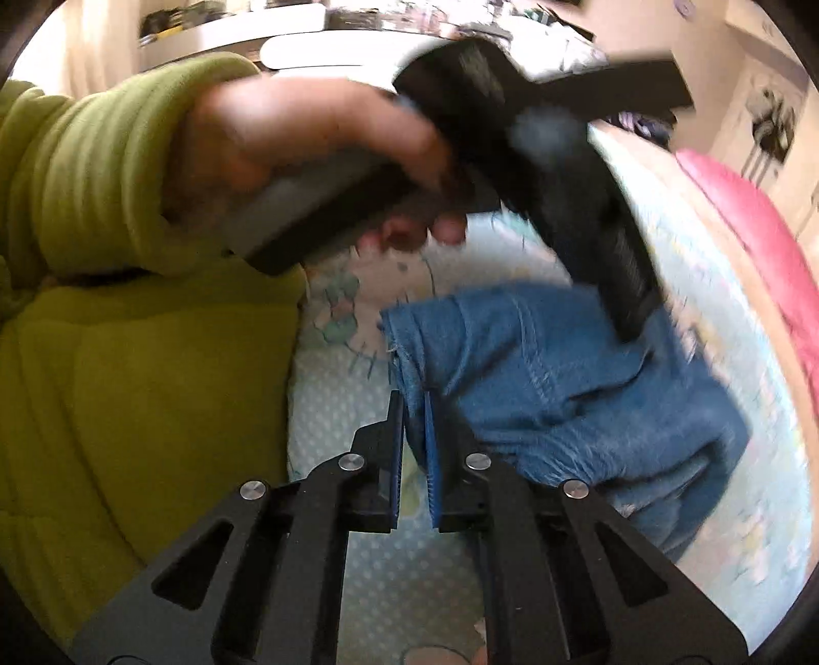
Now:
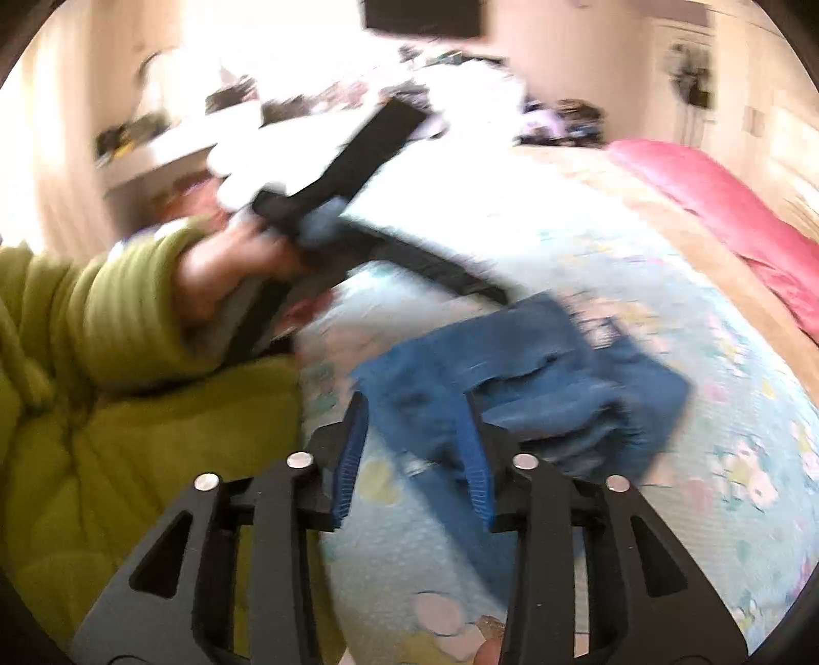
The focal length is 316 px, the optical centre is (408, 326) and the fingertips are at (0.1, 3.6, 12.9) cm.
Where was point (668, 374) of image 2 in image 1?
[735, 414]
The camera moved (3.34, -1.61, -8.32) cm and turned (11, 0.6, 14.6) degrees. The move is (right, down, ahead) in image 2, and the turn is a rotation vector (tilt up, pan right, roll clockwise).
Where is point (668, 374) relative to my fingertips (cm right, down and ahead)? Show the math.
In image 1: (735, 414)
Lens distortion: too large to triangulate
Estimated depth: about 21.3 cm
Right of the camera: about 23.7 cm
Down from the camera: about 4.3 cm
From the fingertips = (right, down, depth) - fingertips = (23.7, 4.3, 21.3) - (0.1, 3.6, 12.9) = (23.6, 0.7, 8.4) cm
Between the fingers? no
